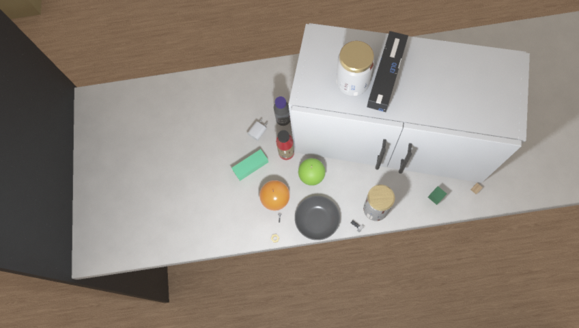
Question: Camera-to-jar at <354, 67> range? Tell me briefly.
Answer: The scene depth at the jar at <354, 67> is 0.99 m.

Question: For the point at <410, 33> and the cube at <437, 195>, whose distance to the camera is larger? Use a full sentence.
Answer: Comparing how far the point at <410, 33> and the cube at <437, 195> are from the camera, the farther is the point at <410, 33>.

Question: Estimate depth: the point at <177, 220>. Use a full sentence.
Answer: The distance between the lens and the point at <177, 220> is 1.30 m.

